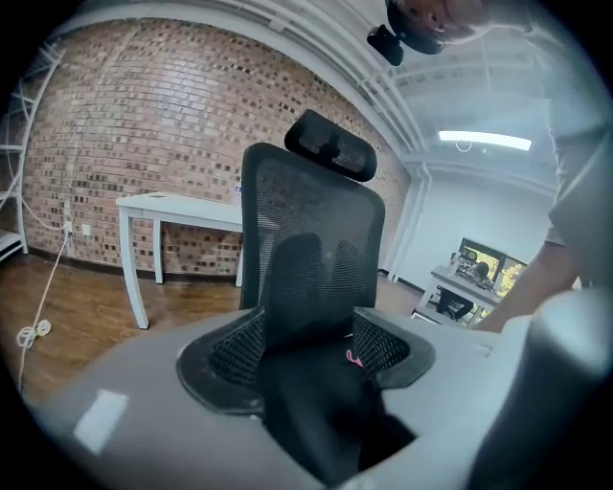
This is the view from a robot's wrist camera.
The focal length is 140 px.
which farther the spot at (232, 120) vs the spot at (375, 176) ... the spot at (375, 176)
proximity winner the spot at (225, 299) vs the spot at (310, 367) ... the spot at (310, 367)
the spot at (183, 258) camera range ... 974 millimetres
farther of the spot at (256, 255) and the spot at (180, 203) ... the spot at (180, 203)
